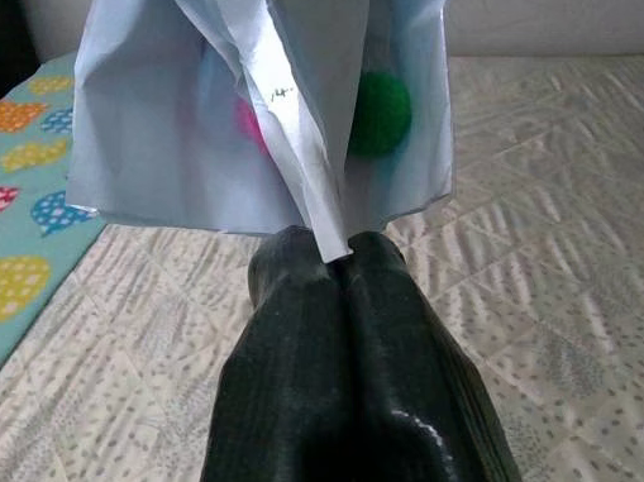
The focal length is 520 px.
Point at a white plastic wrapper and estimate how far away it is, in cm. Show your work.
Location: (203, 24)
Opposite edges: (75, 95), (447, 95)
Apparent size = 447 - 75 = 372 px
Actual size: about 8.0 cm
Distance from the camera = focal length * actual size / apparent size = 520 * 8.0 / 372 = 11.2 cm
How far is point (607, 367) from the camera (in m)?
0.524
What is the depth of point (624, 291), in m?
0.609
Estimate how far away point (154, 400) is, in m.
0.521
